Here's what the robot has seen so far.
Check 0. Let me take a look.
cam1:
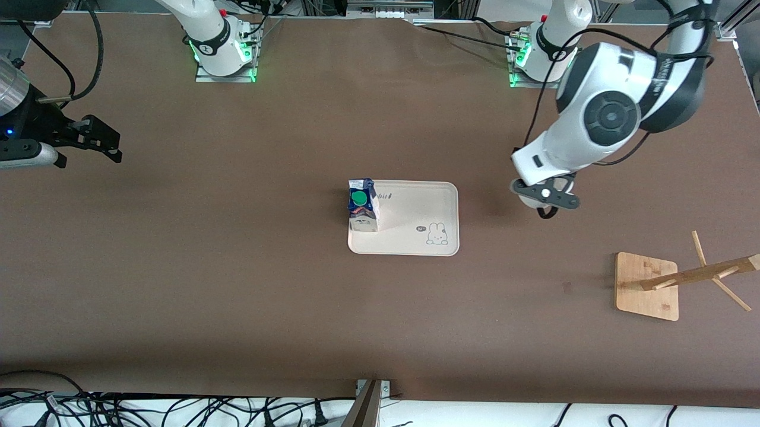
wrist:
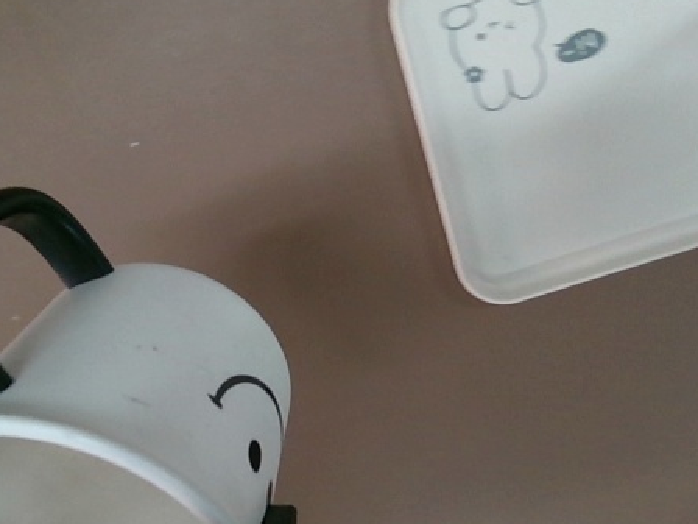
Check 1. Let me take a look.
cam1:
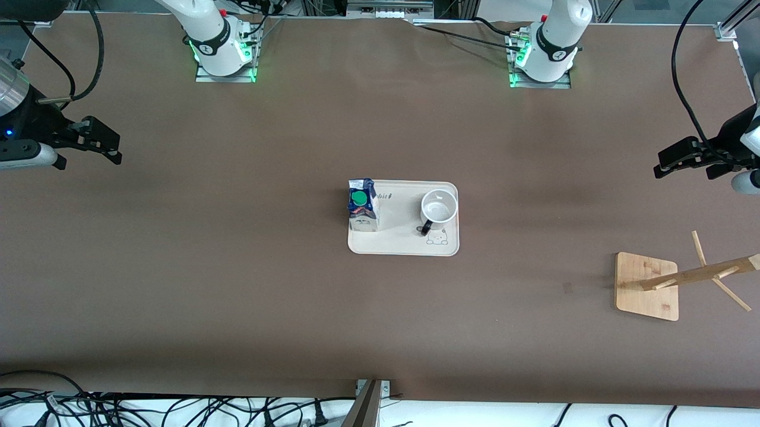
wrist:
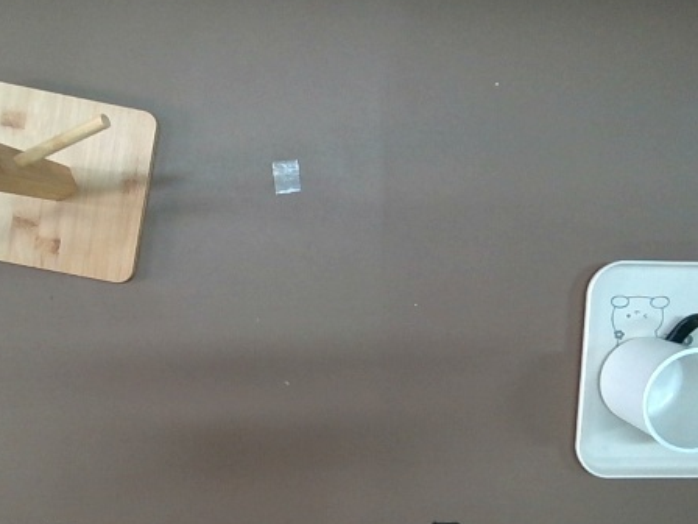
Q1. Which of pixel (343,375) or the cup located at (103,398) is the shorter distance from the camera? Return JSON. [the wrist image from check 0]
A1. {"estimate": "cup located at (103,398)"}

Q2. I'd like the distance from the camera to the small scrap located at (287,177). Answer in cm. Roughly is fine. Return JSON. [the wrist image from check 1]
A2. {"estimate_cm": 58}

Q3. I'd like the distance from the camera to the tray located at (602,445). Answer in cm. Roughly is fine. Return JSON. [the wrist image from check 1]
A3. {"estimate_cm": 62}

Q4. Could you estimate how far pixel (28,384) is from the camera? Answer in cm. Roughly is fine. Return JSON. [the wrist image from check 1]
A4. {"estimate_cm": 55}

